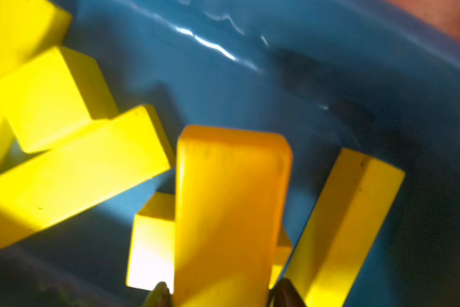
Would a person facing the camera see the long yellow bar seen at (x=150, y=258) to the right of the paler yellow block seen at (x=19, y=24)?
no
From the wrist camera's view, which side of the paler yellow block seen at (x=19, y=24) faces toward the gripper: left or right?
right
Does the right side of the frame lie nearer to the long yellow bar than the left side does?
no
